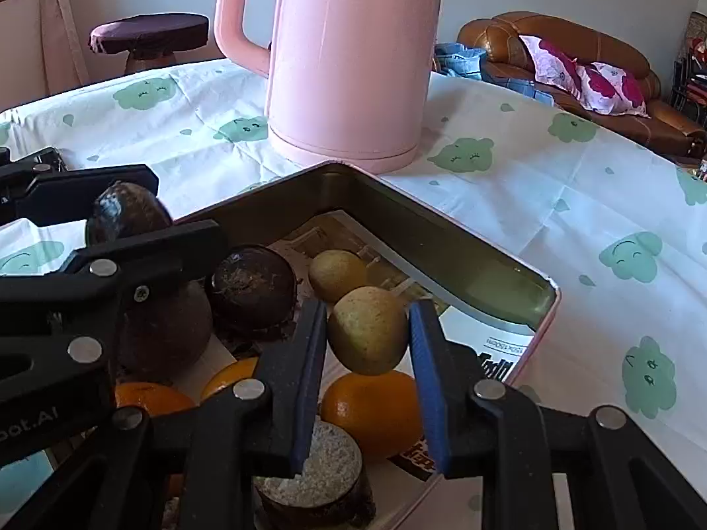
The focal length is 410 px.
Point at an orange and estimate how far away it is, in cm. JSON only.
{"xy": [375, 409], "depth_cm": 12.6}
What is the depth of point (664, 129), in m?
2.38
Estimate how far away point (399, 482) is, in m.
0.13
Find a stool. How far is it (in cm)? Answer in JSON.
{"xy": [151, 39], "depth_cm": 154.6}
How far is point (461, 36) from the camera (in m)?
2.47
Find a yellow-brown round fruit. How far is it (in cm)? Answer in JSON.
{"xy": [368, 322], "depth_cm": 11.3}
